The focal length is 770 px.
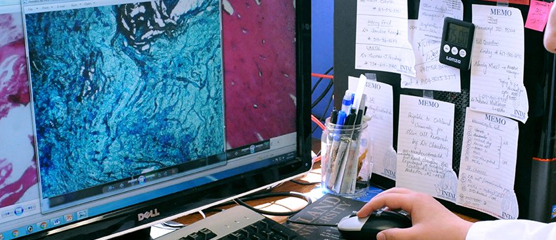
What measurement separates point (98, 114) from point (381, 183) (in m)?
0.61

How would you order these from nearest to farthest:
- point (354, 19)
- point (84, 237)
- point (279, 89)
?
point (84, 237)
point (279, 89)
point (354, 19)

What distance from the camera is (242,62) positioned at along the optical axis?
3.45 feet

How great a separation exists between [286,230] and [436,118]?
1.19ft

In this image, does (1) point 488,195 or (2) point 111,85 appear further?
(1) point 488,195

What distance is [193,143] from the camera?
102 centimetres

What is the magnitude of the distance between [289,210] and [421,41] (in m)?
0.35

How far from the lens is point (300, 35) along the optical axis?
1111mm

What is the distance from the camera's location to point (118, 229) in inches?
38.0

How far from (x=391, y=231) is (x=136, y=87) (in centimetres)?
41

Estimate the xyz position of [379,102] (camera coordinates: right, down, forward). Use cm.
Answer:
(18, -3, 136)

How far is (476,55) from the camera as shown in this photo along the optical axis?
120cm

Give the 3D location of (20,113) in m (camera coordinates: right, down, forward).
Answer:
(-0.28, -0.01, 0.87)

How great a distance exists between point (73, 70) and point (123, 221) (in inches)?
7.8

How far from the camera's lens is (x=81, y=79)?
0.90 m

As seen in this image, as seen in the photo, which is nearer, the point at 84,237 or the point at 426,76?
the point at 84,237

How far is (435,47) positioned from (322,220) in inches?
13.4

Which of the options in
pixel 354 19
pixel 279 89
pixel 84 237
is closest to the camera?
pixel 84 237

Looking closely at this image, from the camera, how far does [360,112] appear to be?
50.5 inches

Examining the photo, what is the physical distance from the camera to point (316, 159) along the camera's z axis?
1.48 metres

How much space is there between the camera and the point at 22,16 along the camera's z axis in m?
0.85

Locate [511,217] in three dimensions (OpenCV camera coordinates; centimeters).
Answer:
(36, 15, 118)

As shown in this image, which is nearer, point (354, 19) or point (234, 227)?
point (234, 227)
